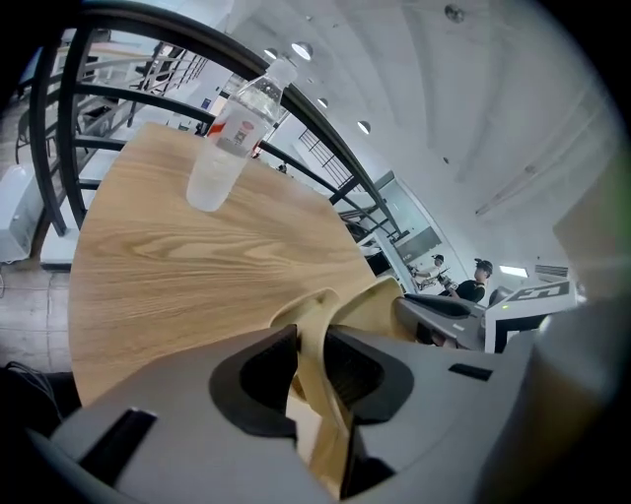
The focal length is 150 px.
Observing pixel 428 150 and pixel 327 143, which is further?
pixel 428 150

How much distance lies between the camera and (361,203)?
4.186m

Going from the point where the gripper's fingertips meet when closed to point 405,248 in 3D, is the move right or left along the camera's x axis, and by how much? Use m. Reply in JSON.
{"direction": "right", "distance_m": 3.383}

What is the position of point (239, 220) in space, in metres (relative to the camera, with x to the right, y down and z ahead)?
(-0.129, -0.058, 0.247)

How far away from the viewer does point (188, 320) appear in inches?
4.77

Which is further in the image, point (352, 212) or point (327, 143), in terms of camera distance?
point (352, 212)

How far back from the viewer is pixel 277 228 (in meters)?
0.315

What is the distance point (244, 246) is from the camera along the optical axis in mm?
228

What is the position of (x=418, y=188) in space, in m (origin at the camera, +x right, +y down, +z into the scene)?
(3.316, -2.010, 3.793)

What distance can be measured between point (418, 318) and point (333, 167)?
623.1 cm

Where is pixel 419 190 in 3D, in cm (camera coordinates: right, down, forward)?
(333.6, -194.4, 378.4)

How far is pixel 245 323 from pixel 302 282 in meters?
0.135

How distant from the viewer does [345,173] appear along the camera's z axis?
5.084 m

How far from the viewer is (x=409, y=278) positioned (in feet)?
5.817

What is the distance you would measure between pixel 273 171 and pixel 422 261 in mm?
5610

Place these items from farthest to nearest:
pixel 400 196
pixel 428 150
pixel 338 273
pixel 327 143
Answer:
1. pixel 400 196
2. pixel 428 150
3. pixel 327 143
4. pixel 338 273

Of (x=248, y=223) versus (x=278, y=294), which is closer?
(x=278, y=294)

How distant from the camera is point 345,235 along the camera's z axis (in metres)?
0.626

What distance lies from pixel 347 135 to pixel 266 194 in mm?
6396

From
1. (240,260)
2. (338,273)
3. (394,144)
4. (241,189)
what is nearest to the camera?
(240,260)

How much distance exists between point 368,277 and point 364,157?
565.9cm

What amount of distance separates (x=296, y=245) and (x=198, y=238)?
0.198 m

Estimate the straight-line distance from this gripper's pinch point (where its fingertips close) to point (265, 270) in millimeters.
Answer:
152

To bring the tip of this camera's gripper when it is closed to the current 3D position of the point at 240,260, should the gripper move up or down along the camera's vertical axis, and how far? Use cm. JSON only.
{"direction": "up", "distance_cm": 4.3}

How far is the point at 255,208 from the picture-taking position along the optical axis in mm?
299

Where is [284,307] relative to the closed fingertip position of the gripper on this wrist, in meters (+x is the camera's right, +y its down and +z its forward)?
(-0.049, 0.030, 0.109)

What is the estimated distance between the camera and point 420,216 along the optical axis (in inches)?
172.06
